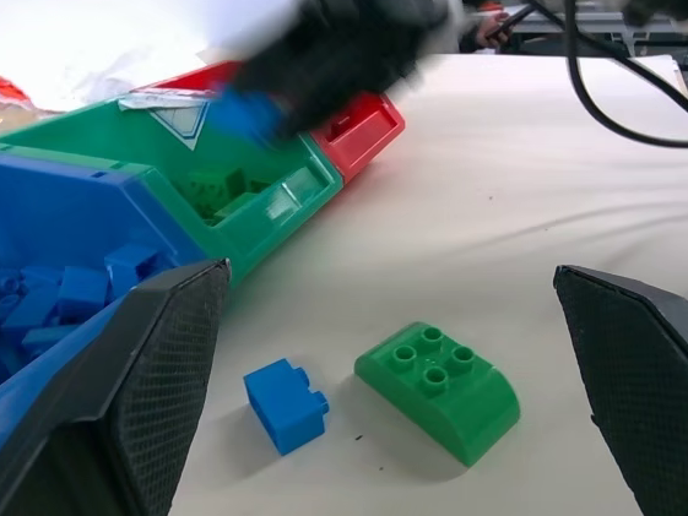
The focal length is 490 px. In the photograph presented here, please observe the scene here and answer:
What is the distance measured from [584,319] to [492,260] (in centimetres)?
17.9

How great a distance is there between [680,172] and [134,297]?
384 mm

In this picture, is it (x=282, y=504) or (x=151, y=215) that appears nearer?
(x=282, y=504)

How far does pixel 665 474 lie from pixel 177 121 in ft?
1.089

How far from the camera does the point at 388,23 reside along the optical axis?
0.202 meters

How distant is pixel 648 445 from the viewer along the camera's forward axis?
0.070 metres

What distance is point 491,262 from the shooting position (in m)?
0.265

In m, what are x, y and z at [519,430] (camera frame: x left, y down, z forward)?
(-0.064, 0.063, 0.174)

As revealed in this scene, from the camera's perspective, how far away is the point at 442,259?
27.2 cm

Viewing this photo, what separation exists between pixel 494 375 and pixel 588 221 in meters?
0.163

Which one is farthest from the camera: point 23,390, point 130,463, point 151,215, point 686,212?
point 686,212

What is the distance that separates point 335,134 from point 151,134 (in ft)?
0.428

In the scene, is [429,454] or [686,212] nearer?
[429,454]

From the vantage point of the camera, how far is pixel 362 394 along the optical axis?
0.650 ft

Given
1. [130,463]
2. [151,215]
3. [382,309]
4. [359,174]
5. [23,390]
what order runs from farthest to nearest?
[359,174], [382,309], [151,215], [23,390], [130,463]

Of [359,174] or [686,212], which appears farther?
[359,174]

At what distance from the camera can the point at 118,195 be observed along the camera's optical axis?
0.659 ft

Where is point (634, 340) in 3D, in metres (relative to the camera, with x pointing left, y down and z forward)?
(-0.046, 0.013, 0.074)

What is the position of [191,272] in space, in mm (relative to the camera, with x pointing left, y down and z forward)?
(28, 3, 88)

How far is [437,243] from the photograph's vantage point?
0.288 meters

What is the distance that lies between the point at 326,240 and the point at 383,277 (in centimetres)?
5.5

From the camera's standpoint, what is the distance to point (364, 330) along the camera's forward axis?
229mm

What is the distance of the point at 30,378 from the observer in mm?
152
